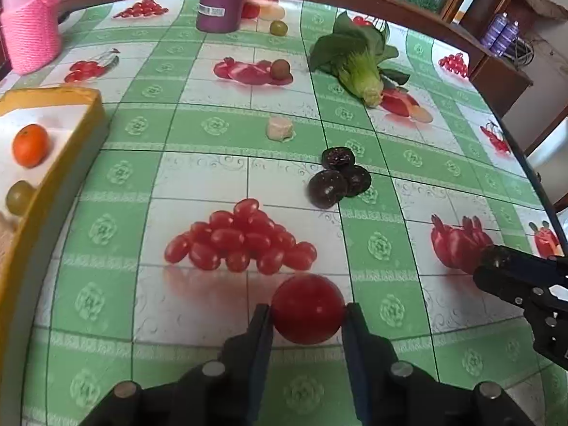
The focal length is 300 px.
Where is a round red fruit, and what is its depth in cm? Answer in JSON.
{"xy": [308, 309], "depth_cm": 10.4}
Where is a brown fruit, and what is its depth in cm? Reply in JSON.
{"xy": [281, 69], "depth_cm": 27.6}
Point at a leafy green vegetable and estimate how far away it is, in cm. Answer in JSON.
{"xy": [361, 62], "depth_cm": 28.4}
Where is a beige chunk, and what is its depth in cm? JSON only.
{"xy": [280, 128], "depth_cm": 22.6}
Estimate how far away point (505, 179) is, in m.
0.34
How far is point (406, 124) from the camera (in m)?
0.32
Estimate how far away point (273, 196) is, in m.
0.21
